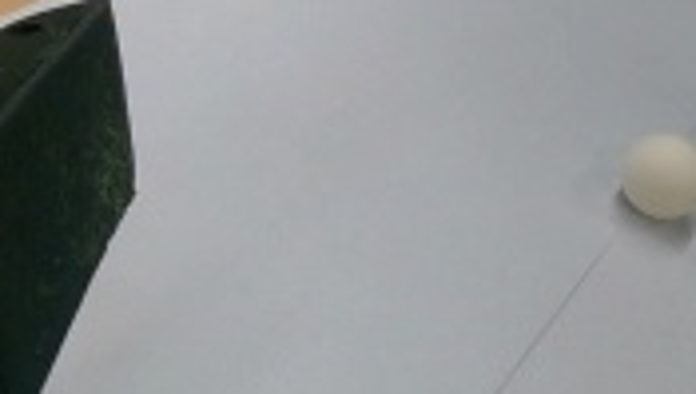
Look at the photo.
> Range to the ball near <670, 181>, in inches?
15.2 inches.
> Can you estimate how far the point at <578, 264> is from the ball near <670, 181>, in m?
0.058 metres.
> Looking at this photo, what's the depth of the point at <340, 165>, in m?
0.400 metres.
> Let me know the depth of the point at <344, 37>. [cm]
46.7 centimetres.
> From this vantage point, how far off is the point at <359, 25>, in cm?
47.7 centimetres.
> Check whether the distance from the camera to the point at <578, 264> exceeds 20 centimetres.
Yes.
